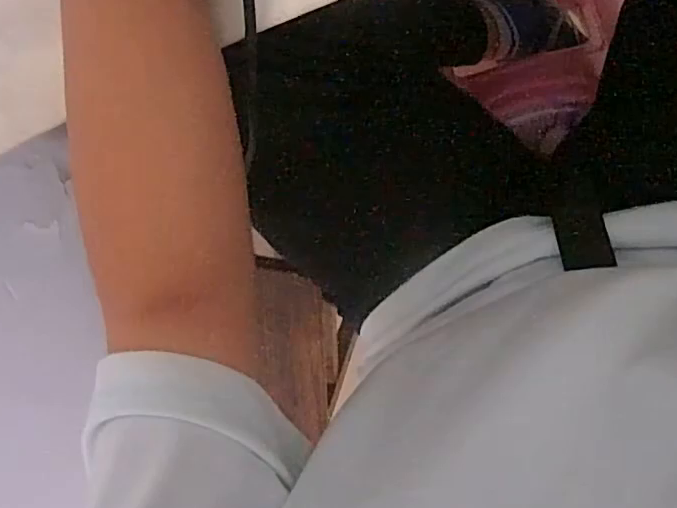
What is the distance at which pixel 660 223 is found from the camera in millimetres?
341

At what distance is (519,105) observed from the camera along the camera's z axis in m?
0.492

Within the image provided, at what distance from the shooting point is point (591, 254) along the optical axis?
339 mm

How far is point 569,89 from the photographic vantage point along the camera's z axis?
0.513 metres

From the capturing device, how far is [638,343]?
0.850 feet

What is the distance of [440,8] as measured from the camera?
25.53 inches
